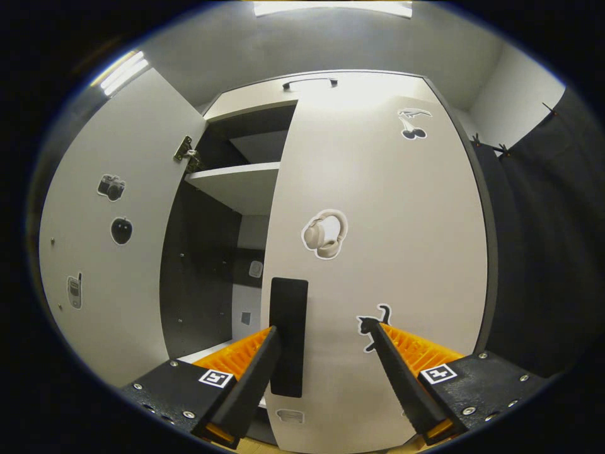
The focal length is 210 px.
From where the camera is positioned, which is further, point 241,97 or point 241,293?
point 241,293

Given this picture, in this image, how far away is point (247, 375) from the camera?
0.247 ft

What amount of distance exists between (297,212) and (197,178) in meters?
0.272

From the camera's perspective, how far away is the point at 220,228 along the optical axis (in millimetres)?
510

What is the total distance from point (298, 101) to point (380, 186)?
0.260 m

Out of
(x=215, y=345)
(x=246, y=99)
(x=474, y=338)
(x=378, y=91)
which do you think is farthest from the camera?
(x=215, y=345)

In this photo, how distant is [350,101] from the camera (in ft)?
0.928

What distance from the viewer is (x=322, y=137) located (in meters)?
0.263

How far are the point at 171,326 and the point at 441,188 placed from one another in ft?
1.793

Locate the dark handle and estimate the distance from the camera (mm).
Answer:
(288,334), 157 mm

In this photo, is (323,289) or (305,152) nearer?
(323,289)

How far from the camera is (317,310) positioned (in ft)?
0.634

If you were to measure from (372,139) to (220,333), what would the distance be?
63.2 centimetres

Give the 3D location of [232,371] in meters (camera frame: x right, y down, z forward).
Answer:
(-0.042, 0.089, 0.078)

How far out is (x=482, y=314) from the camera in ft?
0.464

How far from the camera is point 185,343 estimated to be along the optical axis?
0.332 metres

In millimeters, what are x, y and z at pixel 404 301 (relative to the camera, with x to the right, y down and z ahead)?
(104, 87, 175)

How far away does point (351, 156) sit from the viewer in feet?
0.788
